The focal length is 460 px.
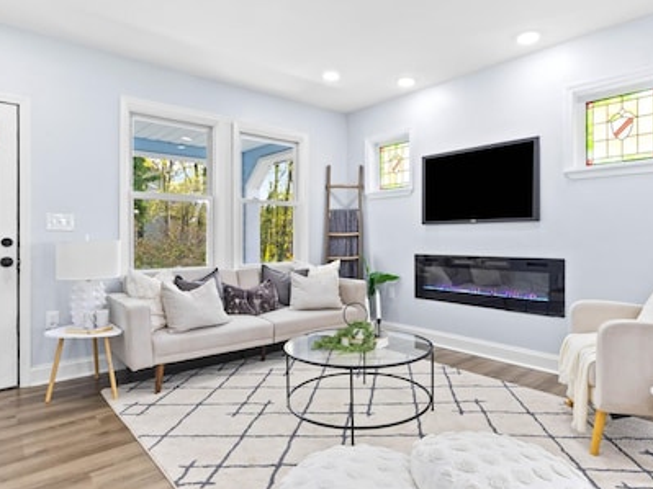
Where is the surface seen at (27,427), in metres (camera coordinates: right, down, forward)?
(-1.67, 1.04, 2.80)

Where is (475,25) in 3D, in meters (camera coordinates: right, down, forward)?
(1.09, -1.59, 3.22)

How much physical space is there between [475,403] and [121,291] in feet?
9.45

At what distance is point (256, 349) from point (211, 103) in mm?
2354

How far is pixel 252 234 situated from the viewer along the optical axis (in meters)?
4.85

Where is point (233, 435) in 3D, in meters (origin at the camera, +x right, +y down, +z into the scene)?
(-0.49, 1.03, 2.54)

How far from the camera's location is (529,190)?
366 centimetres

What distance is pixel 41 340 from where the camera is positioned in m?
3.63

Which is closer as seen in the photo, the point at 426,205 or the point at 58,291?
the point at 58,291

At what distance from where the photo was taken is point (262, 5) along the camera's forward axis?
309cm

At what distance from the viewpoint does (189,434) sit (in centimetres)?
259

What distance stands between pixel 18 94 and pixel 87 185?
0.76 metres

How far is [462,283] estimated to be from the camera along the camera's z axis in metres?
4.24

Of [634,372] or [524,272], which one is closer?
[634,372]

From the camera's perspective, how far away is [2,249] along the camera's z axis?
3488mm

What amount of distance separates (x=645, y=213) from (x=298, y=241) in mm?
3340

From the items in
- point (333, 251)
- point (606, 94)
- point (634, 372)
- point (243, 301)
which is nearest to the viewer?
point (634, 372)

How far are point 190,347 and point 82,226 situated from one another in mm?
1353

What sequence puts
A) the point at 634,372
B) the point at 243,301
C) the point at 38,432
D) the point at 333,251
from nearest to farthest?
the point at 634,372 → the point at 38,432 → the point at 243,301 → the point at 333,251

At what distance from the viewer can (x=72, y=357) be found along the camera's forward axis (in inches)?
147

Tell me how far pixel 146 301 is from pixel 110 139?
4.67 ft

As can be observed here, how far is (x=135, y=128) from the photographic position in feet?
13.8
